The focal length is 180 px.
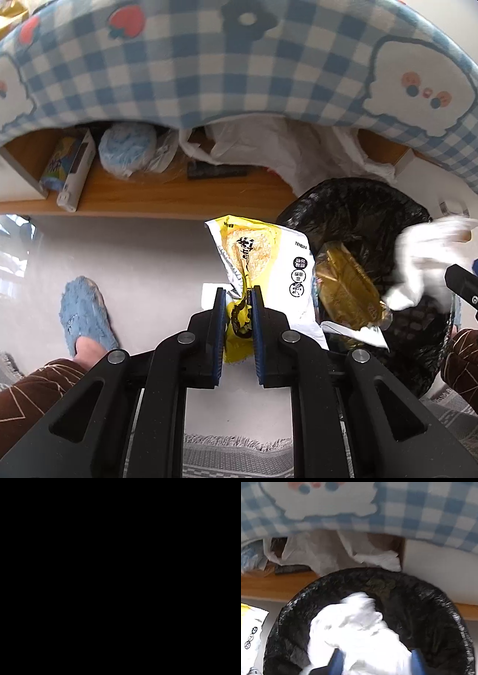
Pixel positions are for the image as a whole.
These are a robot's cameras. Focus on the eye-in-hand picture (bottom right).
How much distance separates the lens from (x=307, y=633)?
0.276 meters

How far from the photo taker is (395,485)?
0.118m

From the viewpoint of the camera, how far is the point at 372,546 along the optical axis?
25.4 cm

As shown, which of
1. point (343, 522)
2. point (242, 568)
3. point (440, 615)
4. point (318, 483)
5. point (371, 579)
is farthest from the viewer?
point (242, 568)

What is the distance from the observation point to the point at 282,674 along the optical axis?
0.215 m

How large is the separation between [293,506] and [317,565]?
15.9 centimetres

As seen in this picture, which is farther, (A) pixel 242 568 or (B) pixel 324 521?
(A) pixel 242 568

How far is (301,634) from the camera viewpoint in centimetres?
26.5

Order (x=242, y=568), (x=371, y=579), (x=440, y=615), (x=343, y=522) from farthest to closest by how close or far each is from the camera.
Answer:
(x=242, y=568)
(x=371, y=579)
(x=440, y=615)
(x=343, y=522)

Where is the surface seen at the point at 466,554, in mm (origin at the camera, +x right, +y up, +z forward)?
(136, 36, 206)

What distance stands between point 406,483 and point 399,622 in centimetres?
23.3

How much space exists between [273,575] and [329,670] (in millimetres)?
368

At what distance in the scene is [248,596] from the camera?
391 millimetres

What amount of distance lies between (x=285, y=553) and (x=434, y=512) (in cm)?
30.7

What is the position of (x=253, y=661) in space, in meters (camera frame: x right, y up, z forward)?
(-0.116, -0.081, 0.154)

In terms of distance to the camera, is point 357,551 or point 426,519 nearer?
point 426,519

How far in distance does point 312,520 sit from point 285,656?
188 millimetres

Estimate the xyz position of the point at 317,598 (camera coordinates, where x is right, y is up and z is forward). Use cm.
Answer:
(-6.1, -2.8, 25.9)

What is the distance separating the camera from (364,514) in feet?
0.491

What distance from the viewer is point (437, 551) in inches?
8.39

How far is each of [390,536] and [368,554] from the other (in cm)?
5.2

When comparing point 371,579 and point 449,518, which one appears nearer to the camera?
point 449,518

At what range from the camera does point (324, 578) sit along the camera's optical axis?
0.838 ft
